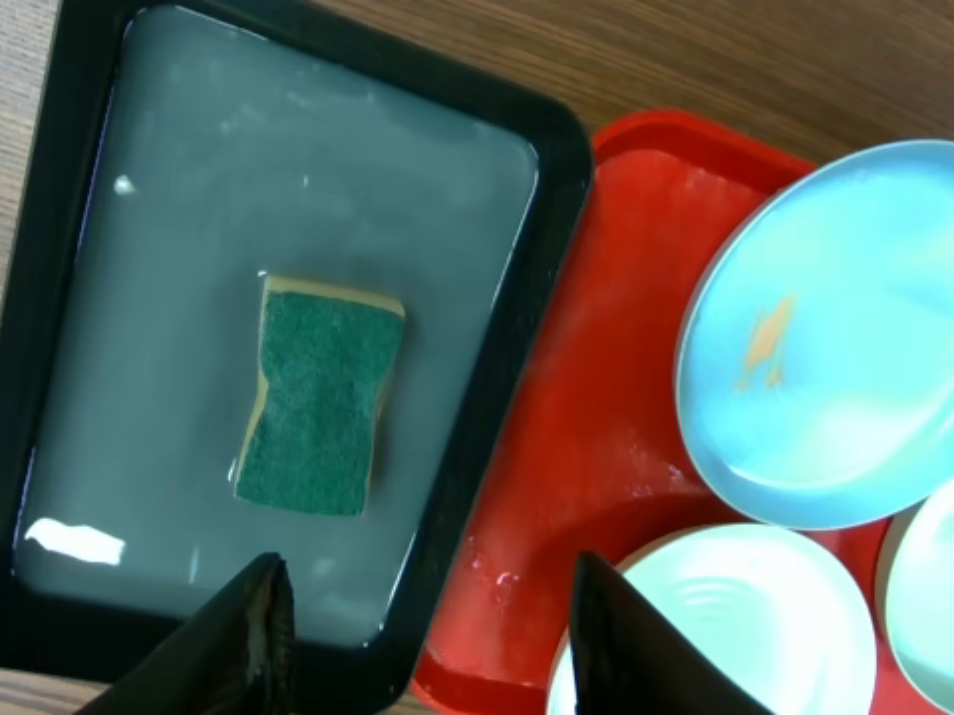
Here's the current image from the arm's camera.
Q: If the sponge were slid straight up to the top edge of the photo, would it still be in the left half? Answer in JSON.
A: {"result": "yes"}
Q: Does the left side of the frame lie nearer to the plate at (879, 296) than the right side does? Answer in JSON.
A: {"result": "no"}
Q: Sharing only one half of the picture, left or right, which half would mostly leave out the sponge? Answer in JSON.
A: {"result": "right"}
